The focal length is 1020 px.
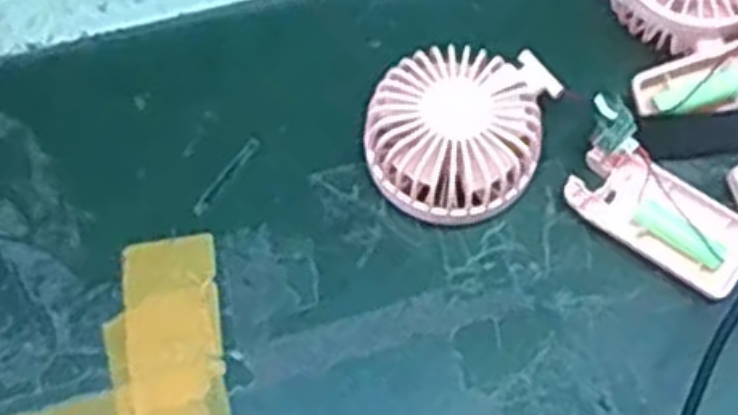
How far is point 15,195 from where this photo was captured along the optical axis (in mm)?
530

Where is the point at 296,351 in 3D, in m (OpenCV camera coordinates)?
(-0.035, 0.069, 0.492)

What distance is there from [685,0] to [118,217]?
32.0cm

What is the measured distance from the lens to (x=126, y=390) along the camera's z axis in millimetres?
483

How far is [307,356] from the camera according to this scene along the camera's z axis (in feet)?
1.609

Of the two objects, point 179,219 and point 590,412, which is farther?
point 179,219

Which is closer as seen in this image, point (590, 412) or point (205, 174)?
point (590, 412)

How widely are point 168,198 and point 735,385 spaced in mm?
295

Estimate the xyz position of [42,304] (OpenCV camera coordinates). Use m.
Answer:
(-0.159, 0.047, 0.504)

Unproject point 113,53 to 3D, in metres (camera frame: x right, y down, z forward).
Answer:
(-0.140, -0.084, 0.568)

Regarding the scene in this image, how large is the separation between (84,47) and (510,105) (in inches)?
9.37

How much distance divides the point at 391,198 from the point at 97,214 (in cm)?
15.1

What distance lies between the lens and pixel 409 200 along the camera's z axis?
50.6cm

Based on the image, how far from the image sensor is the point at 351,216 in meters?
0.523

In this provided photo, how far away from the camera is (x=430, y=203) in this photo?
501 millimetres

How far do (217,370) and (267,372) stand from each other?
24mm

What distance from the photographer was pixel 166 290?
506 mm

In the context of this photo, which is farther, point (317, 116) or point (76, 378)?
point (317, 116)

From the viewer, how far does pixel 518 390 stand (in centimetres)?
48.1

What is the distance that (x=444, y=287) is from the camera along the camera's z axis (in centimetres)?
50.6

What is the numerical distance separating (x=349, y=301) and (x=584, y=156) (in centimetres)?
14.5
